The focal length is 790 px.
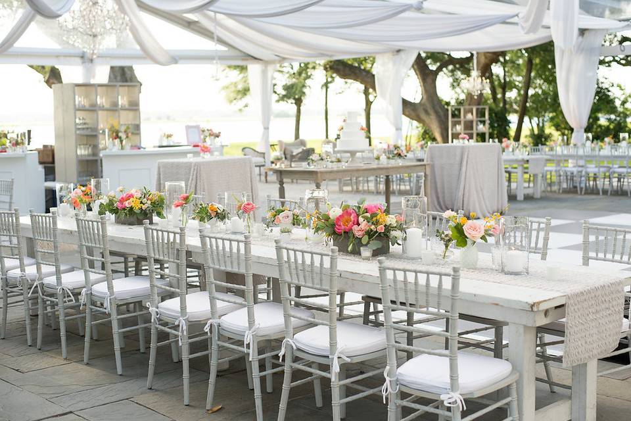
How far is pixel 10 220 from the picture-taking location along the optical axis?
5.35m

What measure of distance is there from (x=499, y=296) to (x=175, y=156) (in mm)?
9859

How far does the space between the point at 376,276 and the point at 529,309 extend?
760 mm

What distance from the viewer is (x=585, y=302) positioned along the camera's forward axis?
319cm

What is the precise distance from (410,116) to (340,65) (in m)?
2.25

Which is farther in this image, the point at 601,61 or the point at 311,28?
the point at 601,61

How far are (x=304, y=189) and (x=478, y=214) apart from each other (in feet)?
18.8

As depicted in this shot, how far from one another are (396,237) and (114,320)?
176 centimetres

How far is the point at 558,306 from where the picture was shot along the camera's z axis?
10.4 ft

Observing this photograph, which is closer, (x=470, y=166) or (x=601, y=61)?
(x=470, y=166)

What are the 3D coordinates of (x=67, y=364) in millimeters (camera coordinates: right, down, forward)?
(-1513, 936, 4828)

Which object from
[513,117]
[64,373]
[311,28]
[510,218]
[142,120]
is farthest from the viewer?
[142,120]

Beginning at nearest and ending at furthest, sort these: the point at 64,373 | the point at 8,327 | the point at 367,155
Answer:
the point at 64,373
the point at 8,327
the point at 367,155

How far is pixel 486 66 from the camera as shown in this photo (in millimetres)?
19516

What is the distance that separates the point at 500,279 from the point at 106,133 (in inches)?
385

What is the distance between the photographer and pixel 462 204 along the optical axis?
1072 cm

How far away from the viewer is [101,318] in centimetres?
607

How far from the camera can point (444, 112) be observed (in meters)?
20.7

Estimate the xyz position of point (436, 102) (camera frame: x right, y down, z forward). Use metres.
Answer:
(3.14, -2.80, 20.62)

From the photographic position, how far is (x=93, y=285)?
193 inches

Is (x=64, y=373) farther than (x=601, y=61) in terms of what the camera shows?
No

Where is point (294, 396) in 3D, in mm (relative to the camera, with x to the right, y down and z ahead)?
(-108, 972, 4129)

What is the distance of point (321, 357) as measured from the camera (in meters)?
3.45
